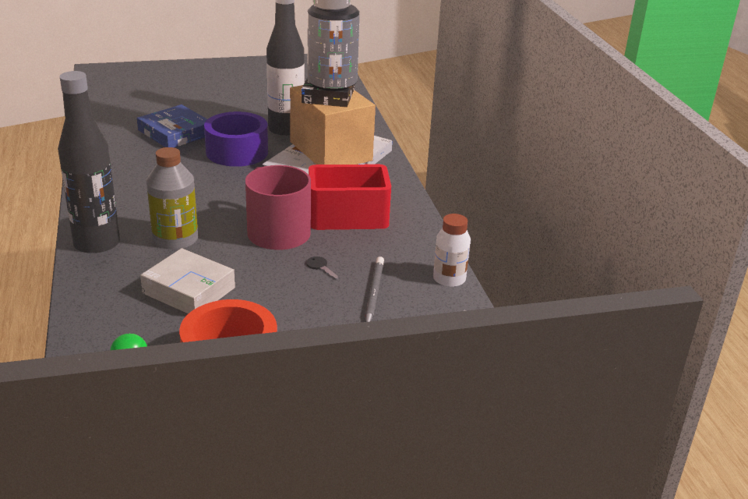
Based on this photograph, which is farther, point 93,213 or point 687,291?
point 93,213

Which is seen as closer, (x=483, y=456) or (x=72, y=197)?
(x=483, y=456)

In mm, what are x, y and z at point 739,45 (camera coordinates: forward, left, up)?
(4500, -1822, 1015)

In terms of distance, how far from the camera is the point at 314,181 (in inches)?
48.46

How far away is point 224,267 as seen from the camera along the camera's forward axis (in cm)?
110.4

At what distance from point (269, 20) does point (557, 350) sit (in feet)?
10.987

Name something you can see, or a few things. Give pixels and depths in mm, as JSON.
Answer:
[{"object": "bottle", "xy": [86, 171], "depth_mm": 1107}, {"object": "box", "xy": [187, 281], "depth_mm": 1077}]

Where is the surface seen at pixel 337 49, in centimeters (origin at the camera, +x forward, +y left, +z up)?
(127.4, 5.1, 28.2)

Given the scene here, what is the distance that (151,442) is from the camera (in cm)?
63.2

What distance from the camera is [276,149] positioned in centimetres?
144.5

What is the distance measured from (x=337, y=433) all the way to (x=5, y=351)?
75.14 inches

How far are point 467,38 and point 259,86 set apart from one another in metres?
0.400

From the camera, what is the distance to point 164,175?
113.9 cm

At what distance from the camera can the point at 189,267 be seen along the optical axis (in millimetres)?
1101

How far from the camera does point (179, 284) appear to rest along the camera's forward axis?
107.0 cm

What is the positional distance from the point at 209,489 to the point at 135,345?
0.328m

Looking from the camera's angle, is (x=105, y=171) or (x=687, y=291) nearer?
(x=687, y=291)

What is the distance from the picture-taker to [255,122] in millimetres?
1431
